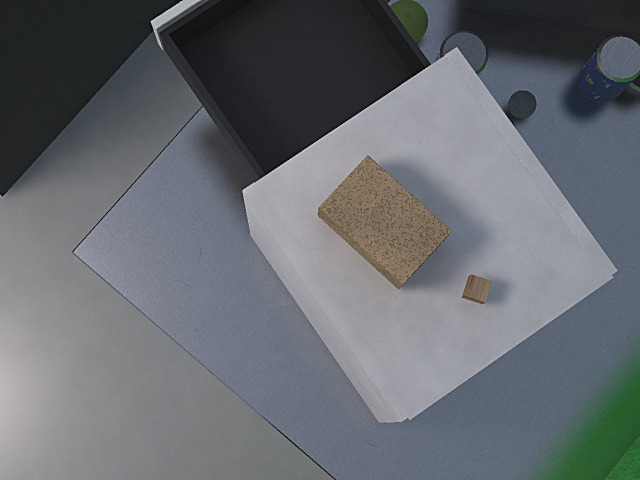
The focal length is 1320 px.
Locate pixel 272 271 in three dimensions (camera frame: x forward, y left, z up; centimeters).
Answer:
(184.7, 6.7, -4.4)

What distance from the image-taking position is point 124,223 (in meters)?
1.851

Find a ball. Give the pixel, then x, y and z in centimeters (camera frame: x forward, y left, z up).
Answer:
(522, 104), at (184.9, -28.4, 19.0)

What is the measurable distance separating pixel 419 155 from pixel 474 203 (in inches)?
3.28

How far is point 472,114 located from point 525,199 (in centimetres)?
11.5

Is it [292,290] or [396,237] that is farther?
[292,290]

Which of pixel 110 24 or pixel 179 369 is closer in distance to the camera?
pixel 110 24

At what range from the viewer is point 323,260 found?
148.8 centimetres

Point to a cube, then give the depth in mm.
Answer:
(477, 289), 1463 mm

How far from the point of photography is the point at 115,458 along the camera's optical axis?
2.486 meters

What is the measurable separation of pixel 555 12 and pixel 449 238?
0.528 meters

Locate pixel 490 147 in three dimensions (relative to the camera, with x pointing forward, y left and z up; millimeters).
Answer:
(1512, -195, 106)

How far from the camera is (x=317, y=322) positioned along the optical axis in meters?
1.708

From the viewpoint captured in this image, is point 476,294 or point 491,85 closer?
point 476,294

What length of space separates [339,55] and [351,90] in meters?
0.047

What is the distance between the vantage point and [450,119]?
59.65 inches

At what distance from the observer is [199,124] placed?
6.147 feet

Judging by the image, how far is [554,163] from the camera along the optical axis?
187.9cm

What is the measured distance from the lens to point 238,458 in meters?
2.492
